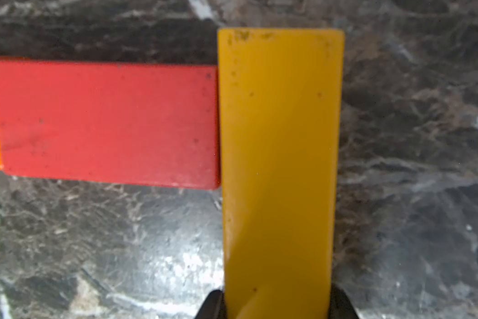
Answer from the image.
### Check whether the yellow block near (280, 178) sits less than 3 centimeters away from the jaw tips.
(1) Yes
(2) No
2

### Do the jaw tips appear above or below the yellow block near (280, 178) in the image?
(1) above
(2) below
2

